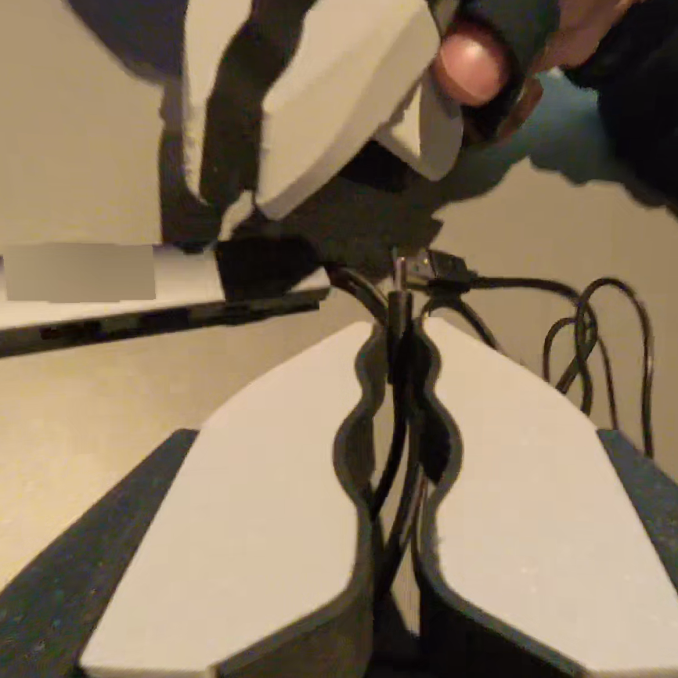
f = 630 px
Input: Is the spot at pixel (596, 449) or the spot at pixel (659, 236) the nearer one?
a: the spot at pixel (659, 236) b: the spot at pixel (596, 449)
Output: b
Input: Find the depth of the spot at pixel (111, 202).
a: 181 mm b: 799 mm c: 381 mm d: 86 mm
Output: a
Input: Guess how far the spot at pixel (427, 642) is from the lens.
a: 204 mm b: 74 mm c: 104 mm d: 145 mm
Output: b
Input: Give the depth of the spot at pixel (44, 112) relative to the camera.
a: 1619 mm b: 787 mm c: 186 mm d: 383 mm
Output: c
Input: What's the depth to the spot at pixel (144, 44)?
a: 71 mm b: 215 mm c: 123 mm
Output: b
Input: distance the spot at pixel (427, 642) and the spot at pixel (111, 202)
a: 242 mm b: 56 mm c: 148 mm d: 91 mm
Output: c
